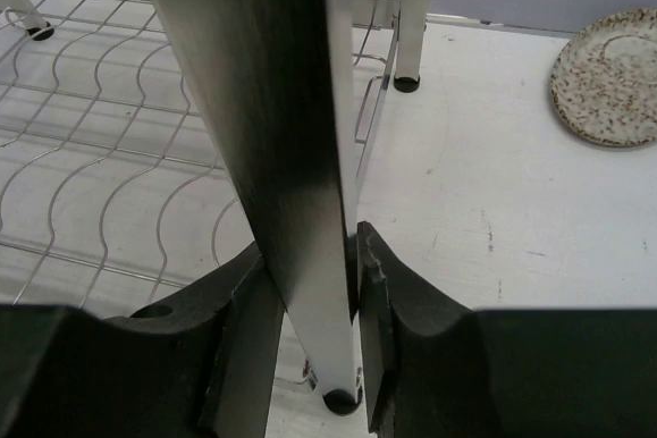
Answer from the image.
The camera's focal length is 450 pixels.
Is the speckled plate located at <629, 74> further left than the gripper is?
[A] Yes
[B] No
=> B
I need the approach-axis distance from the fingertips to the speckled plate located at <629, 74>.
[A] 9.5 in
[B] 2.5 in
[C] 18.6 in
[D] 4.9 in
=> A
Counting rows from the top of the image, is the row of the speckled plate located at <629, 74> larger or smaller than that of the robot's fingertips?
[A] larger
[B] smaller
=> B
